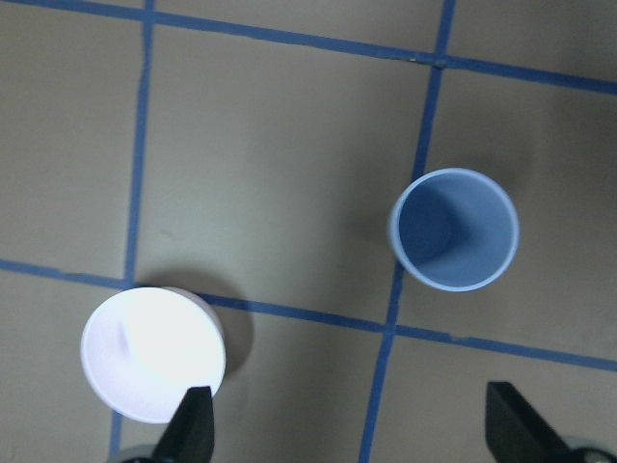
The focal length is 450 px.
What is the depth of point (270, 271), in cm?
42.1
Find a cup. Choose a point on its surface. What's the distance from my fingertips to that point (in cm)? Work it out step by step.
Where the fingertips would meet: pixel (345, 393), depth ~ 16.0 cm
Cup: pixel (152, 344), depth ~ 43.0 cm
Forward = object depth - fingertip depth = 43.0 - 16.0 = 27.0 cm
Right of the fingertips ~ -16.5 cm
Down from the fingertips ~ 5.0 cm
Distance = sqrt(forward**2 + right**2 + down**2) = sqrt(27.0**2 + (-16.5)**2 + 5.0**2) = 32.0 cm
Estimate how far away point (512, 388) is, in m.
0.138
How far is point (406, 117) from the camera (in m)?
0.394
